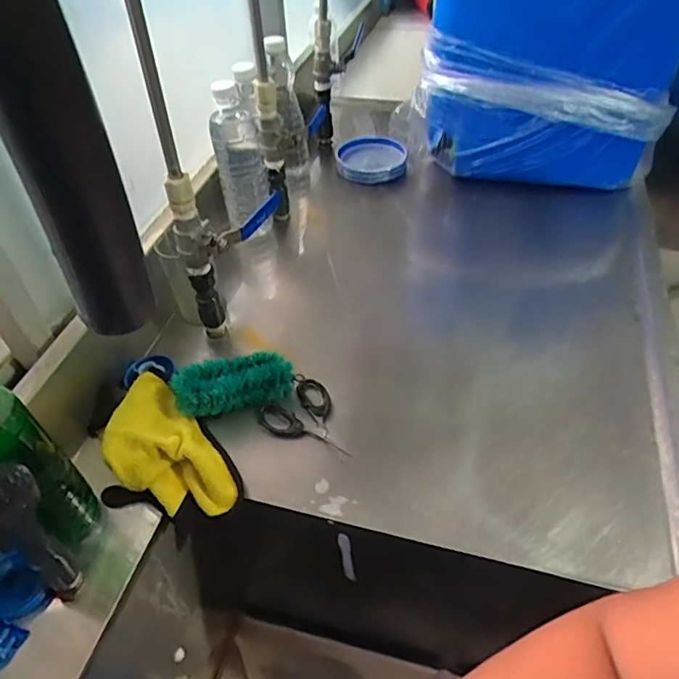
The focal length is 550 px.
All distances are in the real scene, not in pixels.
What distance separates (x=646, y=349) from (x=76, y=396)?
0.64 metres

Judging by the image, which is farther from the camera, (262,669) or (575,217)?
(575,217)

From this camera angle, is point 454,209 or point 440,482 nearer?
point 440,482

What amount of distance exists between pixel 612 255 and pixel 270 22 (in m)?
0.72

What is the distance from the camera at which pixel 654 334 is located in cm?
64.4

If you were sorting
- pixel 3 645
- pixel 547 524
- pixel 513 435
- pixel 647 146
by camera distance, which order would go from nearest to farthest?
1. pixel 3 645
2. pixel 547 524
3. pixel 513 435
4. pixel 647 146

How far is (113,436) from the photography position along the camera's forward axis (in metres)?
0.53

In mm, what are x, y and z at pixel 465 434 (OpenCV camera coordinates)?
(131, 98, 577)

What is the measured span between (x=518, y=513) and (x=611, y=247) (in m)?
0.55

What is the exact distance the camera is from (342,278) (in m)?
1.07

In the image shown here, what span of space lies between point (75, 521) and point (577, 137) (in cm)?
77.6

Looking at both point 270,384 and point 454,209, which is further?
point 454,209

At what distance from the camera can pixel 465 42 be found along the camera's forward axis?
74.9cm

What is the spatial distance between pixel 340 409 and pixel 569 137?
0.52 metres

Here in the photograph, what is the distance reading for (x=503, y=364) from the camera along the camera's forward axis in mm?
646

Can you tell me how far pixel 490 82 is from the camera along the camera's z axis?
0.77 m

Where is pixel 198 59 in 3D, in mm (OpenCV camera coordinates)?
(-271, -538, 1067)

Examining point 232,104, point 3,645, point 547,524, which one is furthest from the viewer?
point 232,104

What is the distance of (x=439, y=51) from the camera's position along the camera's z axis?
79.0 centimetres

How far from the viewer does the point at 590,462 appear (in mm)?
549

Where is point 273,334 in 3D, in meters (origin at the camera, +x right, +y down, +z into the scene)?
(-0.115, -0.008, 0.958)

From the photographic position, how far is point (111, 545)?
52.9 cm

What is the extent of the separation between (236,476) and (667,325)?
0.53 metres
